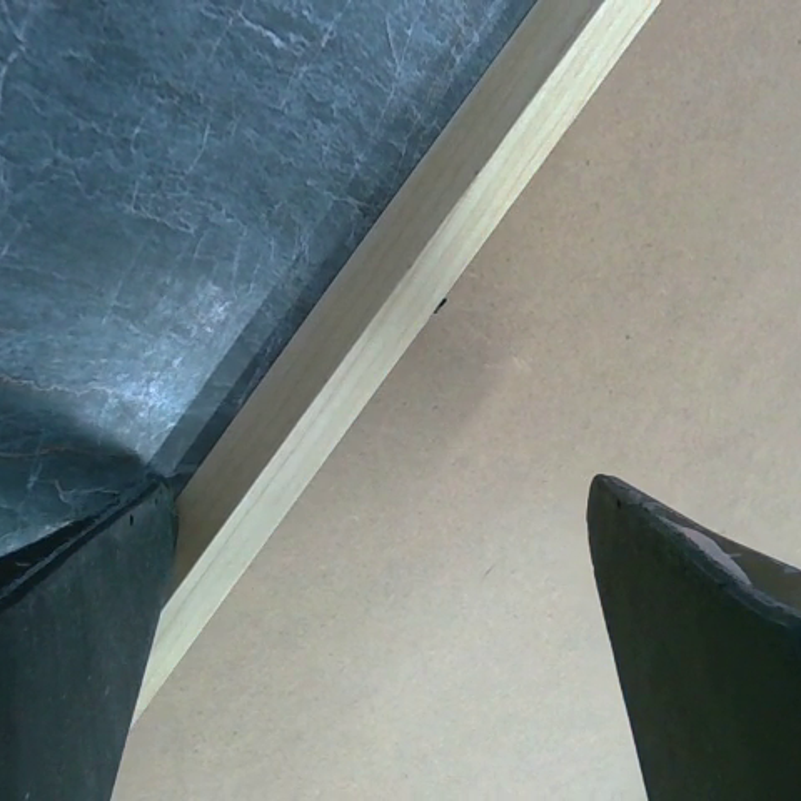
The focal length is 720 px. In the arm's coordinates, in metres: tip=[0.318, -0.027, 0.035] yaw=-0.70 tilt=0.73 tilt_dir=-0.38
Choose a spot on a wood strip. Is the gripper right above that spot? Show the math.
Wood strip: pixel (573, 37)
Where the gripper would land: (326, 451)
Offset right in the image ≈ 0.065 m
Offset up in the image ≈ 0.075 m
Image right, in the arm's axes = (cos(yaw), sin(yaw)) = (cos(-0.70), sin(-0.70)) = (0.765, -0.644)
Image up, in the arm's axes = (-sin(yaw), cos(yaw)) = (0.644, 0.765)
Move = offset right × image right + offset up × image up = 0.065 × (0.765, -0.644) + 0.075 × (0.644, 0.765) = (0.098, 0.016) m
New position = tip + move = (0.318, -0.027) + (0.098, 0.016) = (0.416, -0.011) m
Distance to move = √(0.098² + 0.016²) = 0.099 m
Lined up (within 0.02 m)? 0.099 ≥ 0.02, so no
